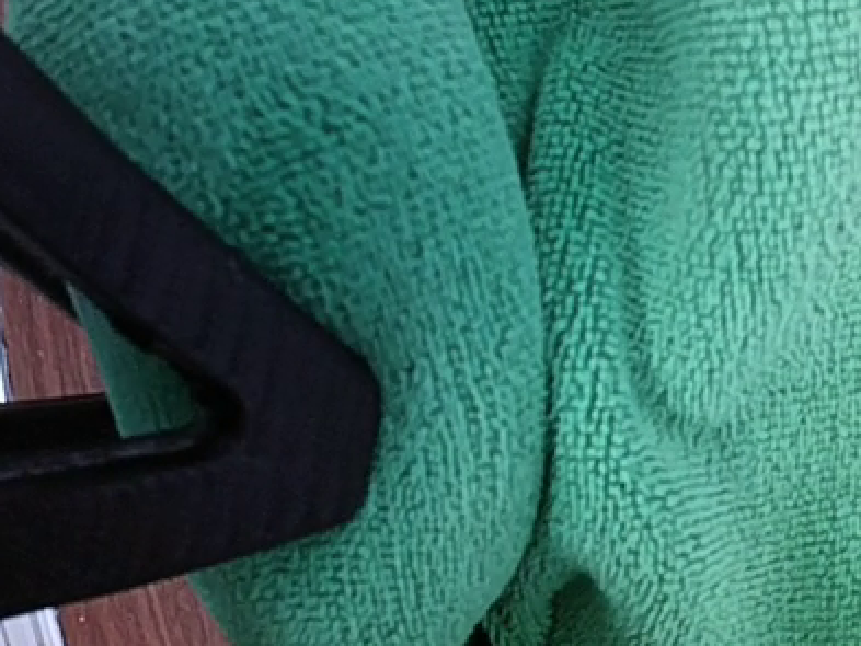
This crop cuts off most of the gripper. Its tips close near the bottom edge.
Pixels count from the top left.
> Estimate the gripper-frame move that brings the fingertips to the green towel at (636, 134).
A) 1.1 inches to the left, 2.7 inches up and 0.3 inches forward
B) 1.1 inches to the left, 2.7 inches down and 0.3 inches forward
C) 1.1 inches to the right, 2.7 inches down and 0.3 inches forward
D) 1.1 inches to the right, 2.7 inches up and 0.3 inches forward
D
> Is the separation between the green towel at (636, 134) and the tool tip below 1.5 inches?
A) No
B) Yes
A
